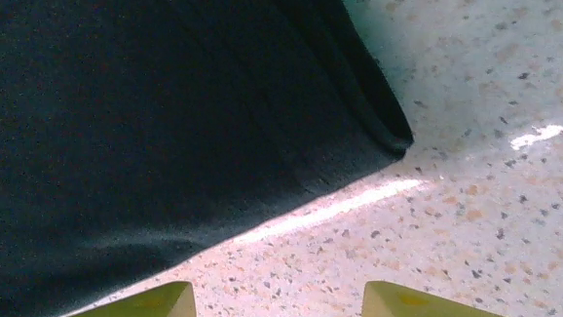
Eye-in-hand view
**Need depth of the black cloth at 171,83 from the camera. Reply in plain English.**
I'd estimate 3.9 inches.

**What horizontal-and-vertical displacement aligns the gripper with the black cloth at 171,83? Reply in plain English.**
1.1 inches left and 1.8 inches up, roughly.

